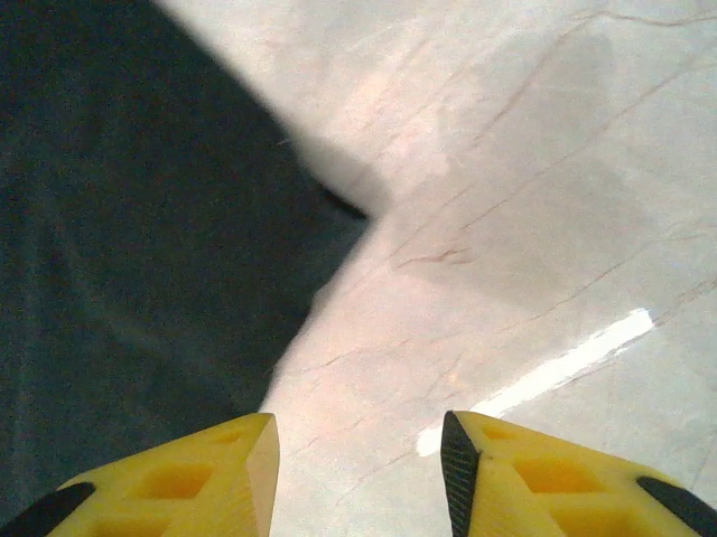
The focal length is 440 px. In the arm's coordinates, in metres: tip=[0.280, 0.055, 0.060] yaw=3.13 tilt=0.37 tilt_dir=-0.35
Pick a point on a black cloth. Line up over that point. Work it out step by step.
Black cloth: at (173, 241)
Spot straight below the gripper: (415, 332)
Error right in the picture ≈ -0.088 m
Error up in the picture ≈ 0.023 m
Picture right, in the arm's axes = (cos(yaw), sin(yaw)) = (cos(3.13), sin(3.13)) = (-1.000, 0.012)
Picture up, in the arm's axes = (-sin(yaw), cos(yaw)) = (-0.012, -1.000)
Move = error right × picture right + error up × picture up = -0.088 × (-1.000, 0.012) + 0.023 × (-0.012, -1.000) = (0.088, -0.024) m
Target = tip + move = (0.280, 0.055) + (0.088, -0.024) = (0.368, 0.031) m
Length of the move = √(0.088² + (-0.024)²) = 0.091 m
Lined up to begin with (within 0.02 m)? 0.091 ≥ 0.02, so no
